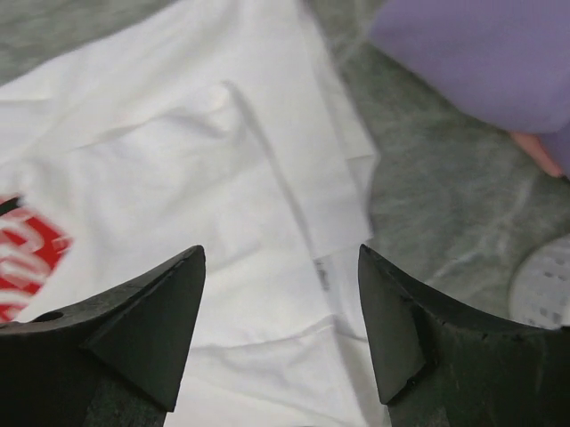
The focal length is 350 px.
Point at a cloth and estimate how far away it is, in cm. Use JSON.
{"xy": [202, 126], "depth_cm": 25.6}
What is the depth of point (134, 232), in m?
0.263
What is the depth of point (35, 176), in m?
0.256
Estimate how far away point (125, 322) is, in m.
0.080
